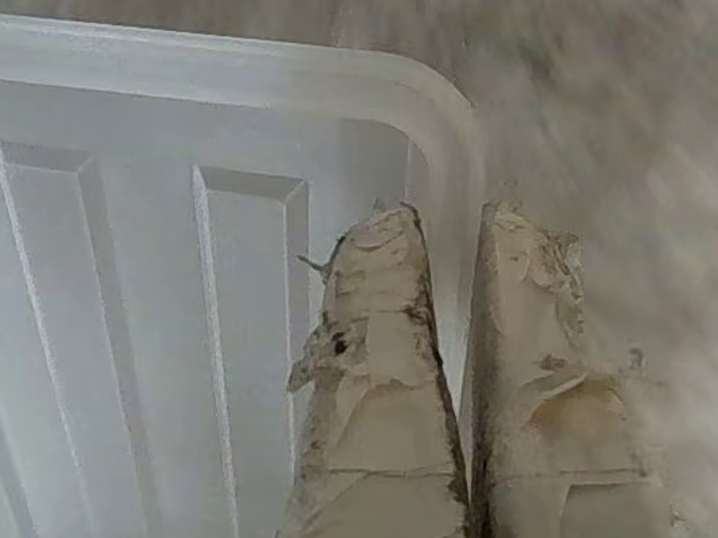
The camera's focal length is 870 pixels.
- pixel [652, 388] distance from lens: 13.4 inches
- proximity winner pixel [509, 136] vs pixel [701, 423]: pixel [509, 136]
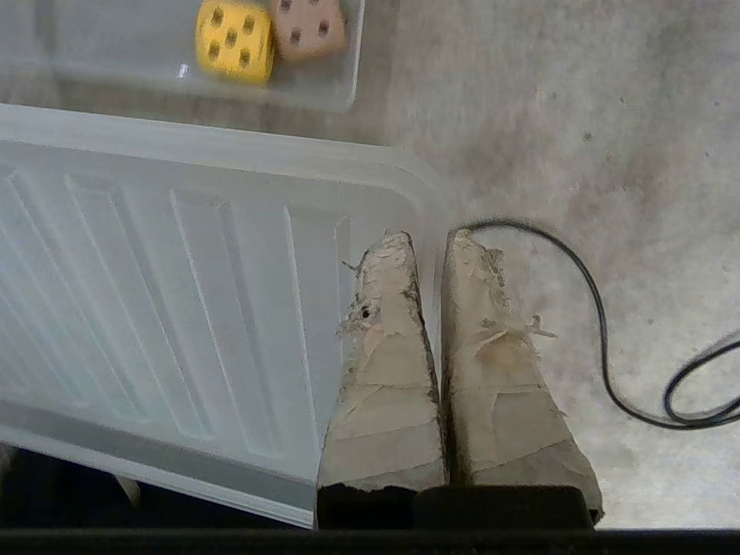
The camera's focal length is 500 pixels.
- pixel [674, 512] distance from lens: 24.5 inches
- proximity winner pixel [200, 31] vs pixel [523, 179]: pixel [200, 31]
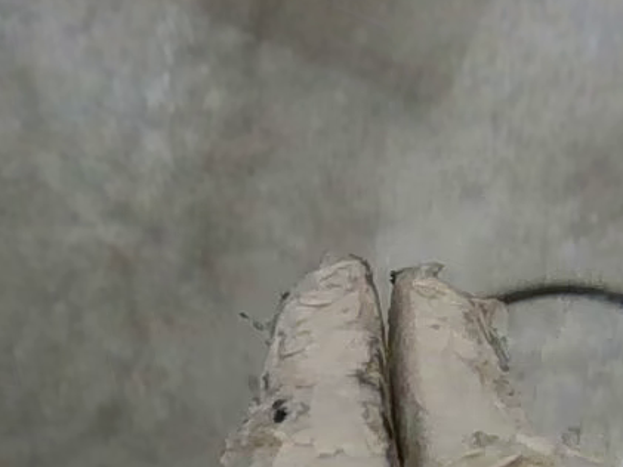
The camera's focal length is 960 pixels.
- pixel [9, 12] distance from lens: 19.4 inches
